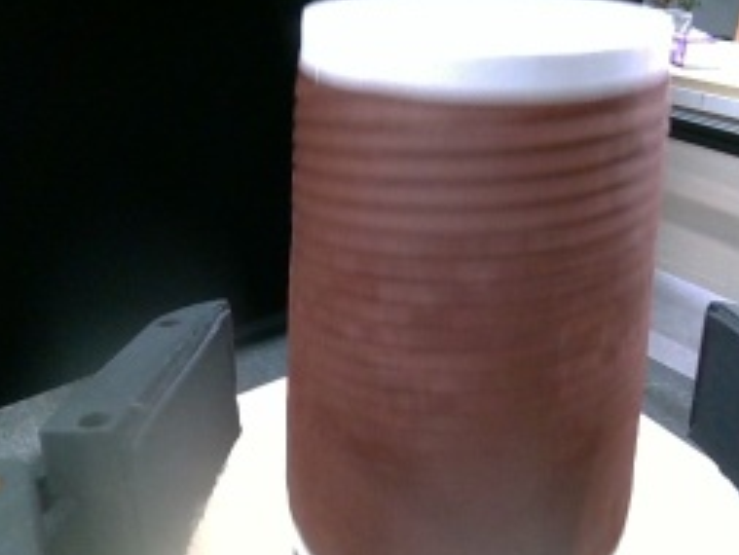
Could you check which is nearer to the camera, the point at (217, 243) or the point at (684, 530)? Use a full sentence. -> Of the point at (217, 243) and the point at (684, 530), the one in front from the camera's view is the point at (684, 530).
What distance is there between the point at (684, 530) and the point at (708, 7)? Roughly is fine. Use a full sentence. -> The direct distance between the point at (684, 530) and the point at (708, 7) works out to 4.66 m.
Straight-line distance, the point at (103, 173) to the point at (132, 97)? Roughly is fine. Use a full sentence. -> The distance from the point at (103, 173) to the point at (132, 97) is 0.15 m.
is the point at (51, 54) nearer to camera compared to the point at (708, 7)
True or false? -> true
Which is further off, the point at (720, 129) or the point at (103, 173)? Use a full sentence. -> Of the pair the point at (720, 129) and the point at (103, 173), the one farther out is the point at (103, 173).
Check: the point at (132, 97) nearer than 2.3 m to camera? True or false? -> true
